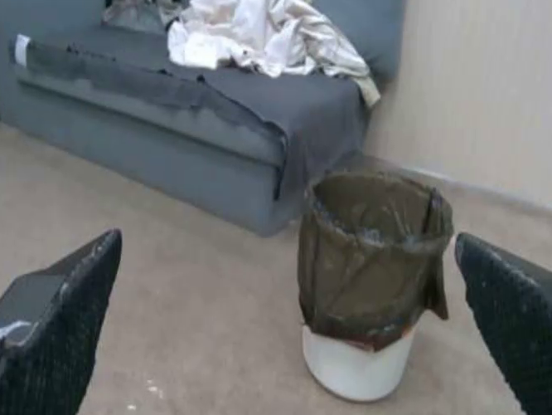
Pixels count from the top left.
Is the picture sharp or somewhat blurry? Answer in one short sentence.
The picture is somewhat blurry, with soft detail.
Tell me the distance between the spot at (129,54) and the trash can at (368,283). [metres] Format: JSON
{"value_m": 1.05}
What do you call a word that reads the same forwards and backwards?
A palindrome
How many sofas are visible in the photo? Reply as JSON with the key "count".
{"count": 1}
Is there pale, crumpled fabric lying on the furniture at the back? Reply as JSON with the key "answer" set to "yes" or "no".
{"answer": "yes"}
